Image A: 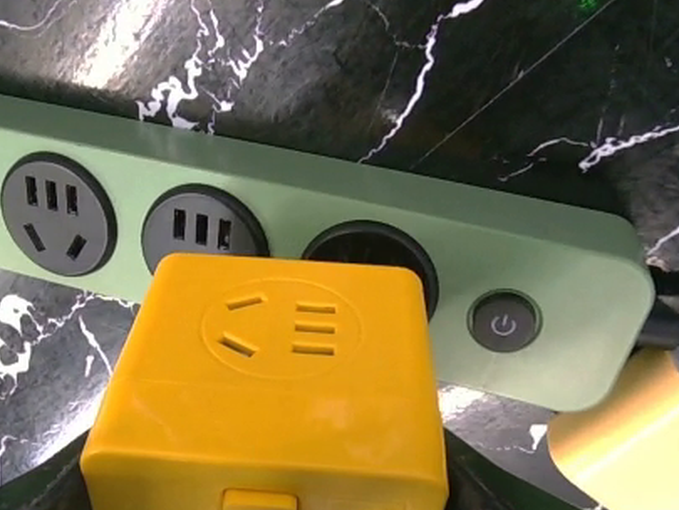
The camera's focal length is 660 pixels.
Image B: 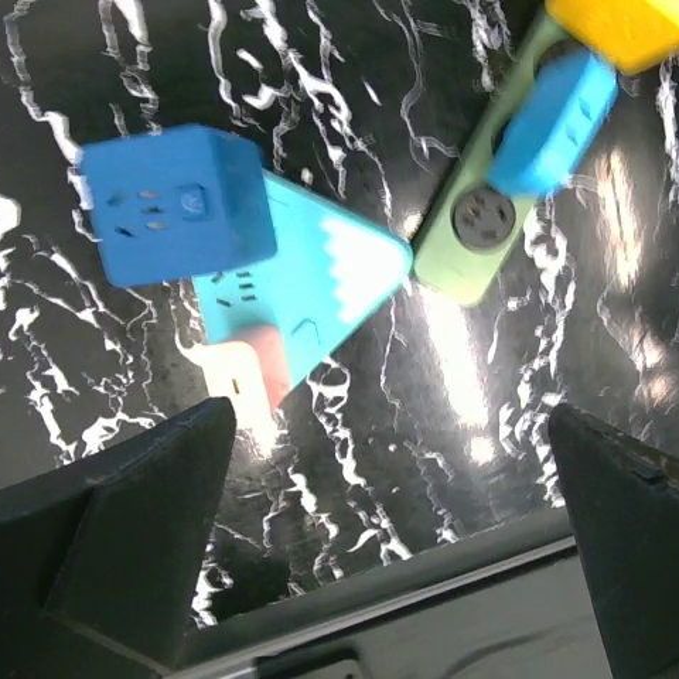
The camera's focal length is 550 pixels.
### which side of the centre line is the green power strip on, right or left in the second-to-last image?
left

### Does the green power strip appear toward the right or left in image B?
right

